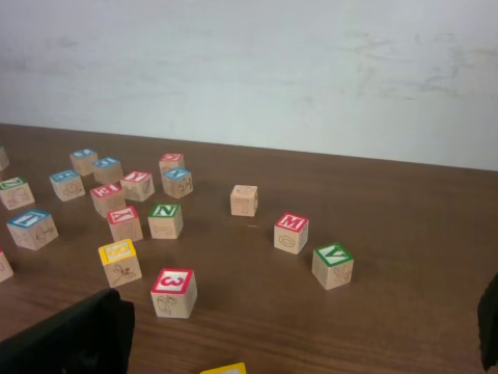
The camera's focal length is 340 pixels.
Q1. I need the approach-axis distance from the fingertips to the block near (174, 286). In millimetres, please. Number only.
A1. 157

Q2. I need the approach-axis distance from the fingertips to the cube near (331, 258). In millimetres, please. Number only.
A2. 199

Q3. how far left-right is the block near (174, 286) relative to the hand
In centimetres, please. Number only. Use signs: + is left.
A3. +10.0

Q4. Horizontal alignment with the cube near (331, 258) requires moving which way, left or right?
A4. right

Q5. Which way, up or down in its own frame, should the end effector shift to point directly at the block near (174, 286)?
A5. down

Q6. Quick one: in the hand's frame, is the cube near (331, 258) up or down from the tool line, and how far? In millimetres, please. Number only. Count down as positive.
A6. +129

